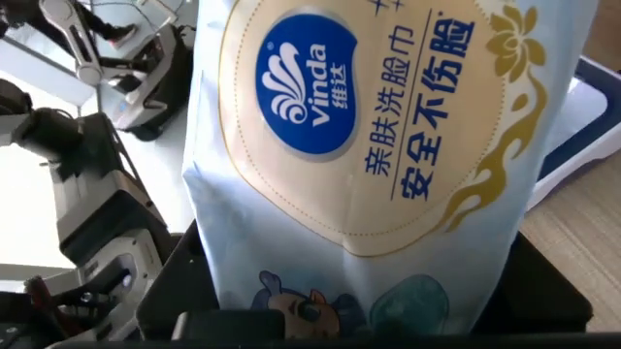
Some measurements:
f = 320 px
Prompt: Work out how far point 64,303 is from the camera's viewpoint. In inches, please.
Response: 16.0 in.

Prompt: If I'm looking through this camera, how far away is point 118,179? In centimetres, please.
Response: 50.2 cm.

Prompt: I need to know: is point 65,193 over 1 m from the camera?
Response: No.

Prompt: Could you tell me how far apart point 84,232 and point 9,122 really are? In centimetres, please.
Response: 22.1 cm.

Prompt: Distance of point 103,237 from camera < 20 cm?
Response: No.

